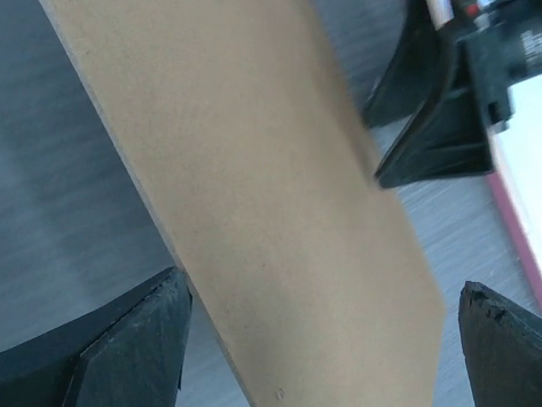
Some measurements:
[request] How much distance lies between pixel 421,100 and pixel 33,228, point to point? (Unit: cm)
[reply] 29.9 cm
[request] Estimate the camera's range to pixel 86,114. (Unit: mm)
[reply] 364 mm
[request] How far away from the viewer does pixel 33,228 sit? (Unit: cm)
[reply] 34.7 cm
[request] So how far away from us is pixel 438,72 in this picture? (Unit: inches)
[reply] 11.4 in
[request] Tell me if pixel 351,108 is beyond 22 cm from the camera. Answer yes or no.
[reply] yes
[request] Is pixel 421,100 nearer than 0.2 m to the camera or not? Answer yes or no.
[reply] no
